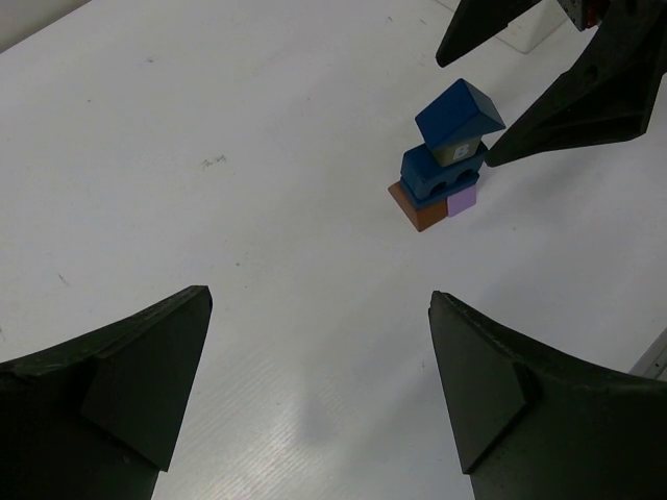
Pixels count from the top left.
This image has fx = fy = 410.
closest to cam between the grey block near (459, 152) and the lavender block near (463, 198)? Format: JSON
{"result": "grey block"}
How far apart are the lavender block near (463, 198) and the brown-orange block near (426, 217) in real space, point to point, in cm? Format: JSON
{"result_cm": 3.6}
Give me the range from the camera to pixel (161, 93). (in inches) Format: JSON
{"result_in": 17.5}
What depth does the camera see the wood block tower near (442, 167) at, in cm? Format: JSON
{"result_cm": 30.6}
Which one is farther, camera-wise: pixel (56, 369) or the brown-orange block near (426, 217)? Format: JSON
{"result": "brown-orange block near (426, 217)"}
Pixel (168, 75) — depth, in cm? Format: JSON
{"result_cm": 45.3}
